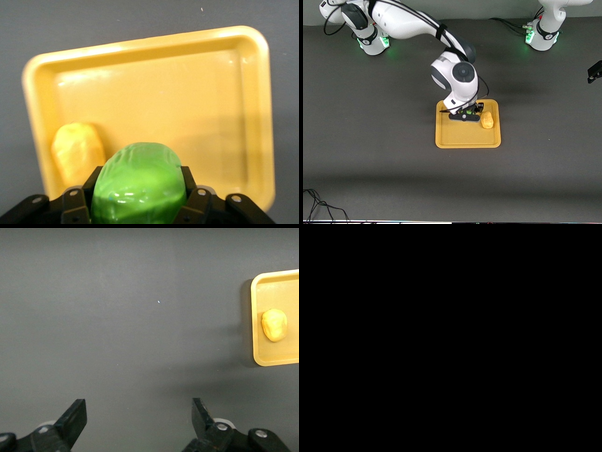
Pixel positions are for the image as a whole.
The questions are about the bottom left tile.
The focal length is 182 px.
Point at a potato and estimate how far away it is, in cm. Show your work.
Location: (274, 324)
Endpoints: (274, 308), (274, 341)
Size in pixels = 341 - 308 = 33 px
Real size ≈ 9.3 cm
Depth = focal length × real size / size in pixels = 182 × 9.3 / 33 = 51.3 cm
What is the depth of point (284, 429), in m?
0.584
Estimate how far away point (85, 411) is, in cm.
15.1
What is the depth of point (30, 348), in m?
0.554
